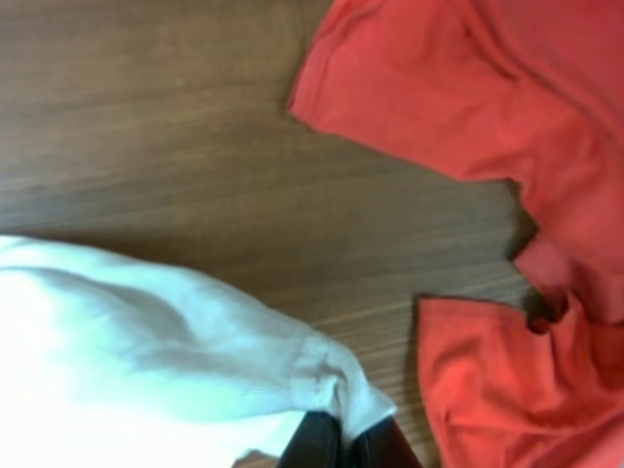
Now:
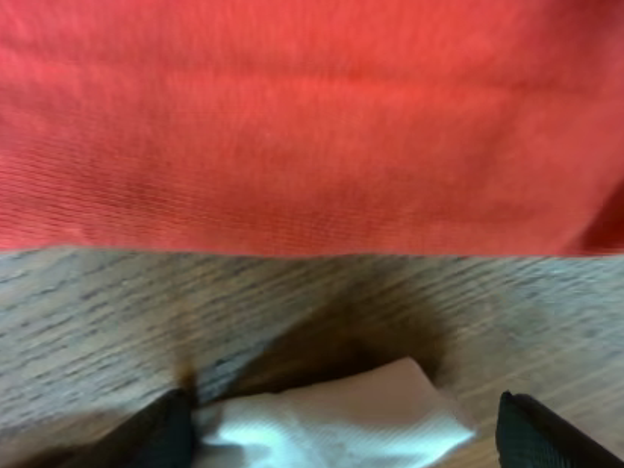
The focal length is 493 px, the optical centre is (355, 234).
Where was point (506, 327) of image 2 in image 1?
[439, 200]
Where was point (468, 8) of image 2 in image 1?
[440, 109]
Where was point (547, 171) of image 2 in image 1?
[455, 153]
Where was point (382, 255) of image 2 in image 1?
[409, 165]
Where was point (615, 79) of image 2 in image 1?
[473, 134]
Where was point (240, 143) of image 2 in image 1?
[384, 125]
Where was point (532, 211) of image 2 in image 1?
[450, 163]
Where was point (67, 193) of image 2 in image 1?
[343, 124]
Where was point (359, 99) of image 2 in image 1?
[412, 122]
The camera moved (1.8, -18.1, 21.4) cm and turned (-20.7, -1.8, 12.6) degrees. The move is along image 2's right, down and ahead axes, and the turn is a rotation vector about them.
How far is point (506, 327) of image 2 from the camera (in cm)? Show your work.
Same point in image 1: (439, 200)
Lens distortion: small
Corrected for the turn = (439, 200) rotated by (20.7, 1.8, -12.6) degrees = (433, -14)
Shift in y = -14 - 327 = -341 px
Pixels from centre = -14 - 234 = -248 px
Depth = (focal length * move down - pixels from centre * move ahead) / shift = (493 * (-18.1) - (-248) * 21.4) / (-341) = (-8923.3 - (-5307.2)) / (-341) = -3616.1 / (-341) = 10.6 cm
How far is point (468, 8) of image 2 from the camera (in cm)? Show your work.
Same point in image 1: (440, 109)
Lens distortion: small
Corrected for the turn = (440, 109) rotated by (20.7, 1.8, -12.6) degrees = (416, -133)
Shift in y = -133 - 8 = -141 px
Pixels from centre = -133 - 234 = -367 px
Depth = (focal length * move down - pixels from centre * move ahead) / shift = (493 * (-18.1) - (-367) * 21.4) / (-141) = (-8923.3 - (-7853.8)) / (-141) = -1069.5 / (-141) = 7.6 cm
